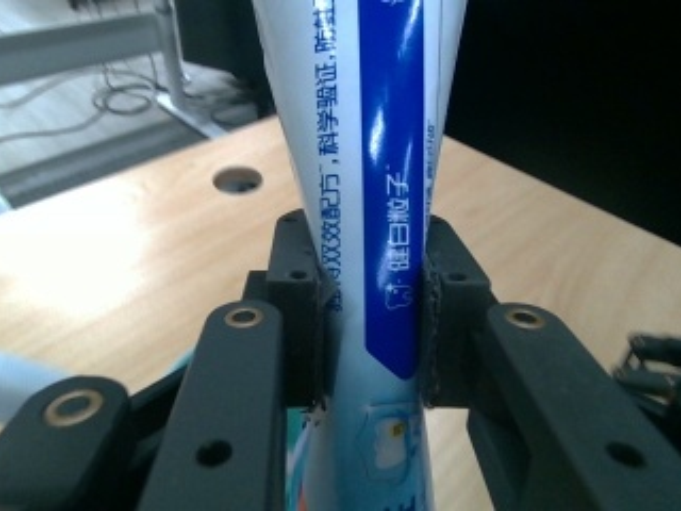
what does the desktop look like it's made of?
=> wood or wood-look laminate
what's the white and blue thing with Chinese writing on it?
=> It looks like a tube of toothpaste.
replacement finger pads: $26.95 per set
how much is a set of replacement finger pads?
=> $26.95
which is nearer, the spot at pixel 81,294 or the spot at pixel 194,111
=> the spot at pixel 81,294
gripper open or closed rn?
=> closed on an object
